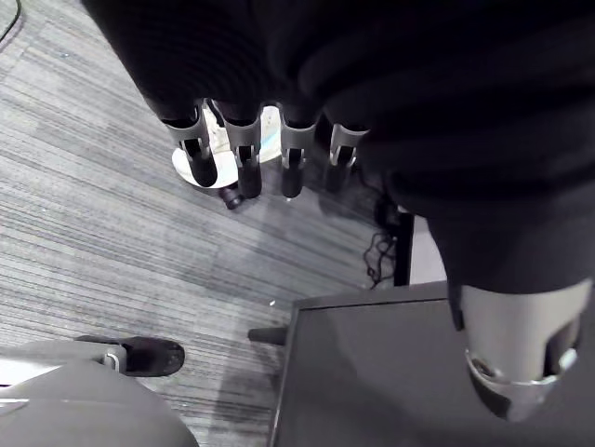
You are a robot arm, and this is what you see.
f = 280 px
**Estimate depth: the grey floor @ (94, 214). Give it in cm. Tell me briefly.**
Along the camera's viewing axis, the grey floor @ (94, 214) is 55 cm out.

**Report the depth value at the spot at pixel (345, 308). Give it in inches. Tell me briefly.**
In camera coordinates, the spot at pixel (345, 308) has a depth of 13 in.

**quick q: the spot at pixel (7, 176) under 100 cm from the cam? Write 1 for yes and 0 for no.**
1

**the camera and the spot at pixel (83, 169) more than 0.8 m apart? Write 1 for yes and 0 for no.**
0

